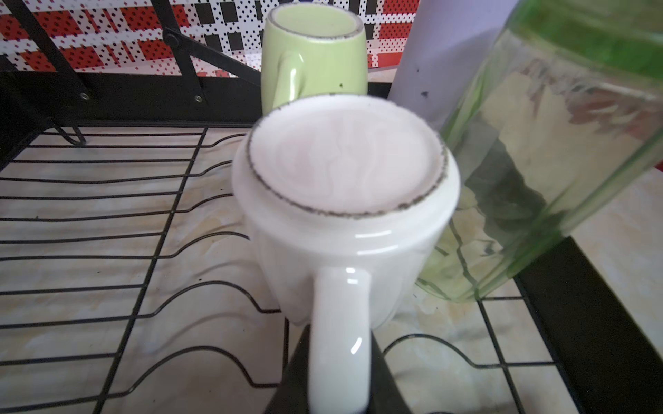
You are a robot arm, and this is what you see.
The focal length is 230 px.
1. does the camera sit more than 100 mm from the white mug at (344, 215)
No.
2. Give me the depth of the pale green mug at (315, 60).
125 mm.
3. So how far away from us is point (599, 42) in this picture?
62 mm.
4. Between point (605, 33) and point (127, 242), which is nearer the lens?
Point (605, 33).
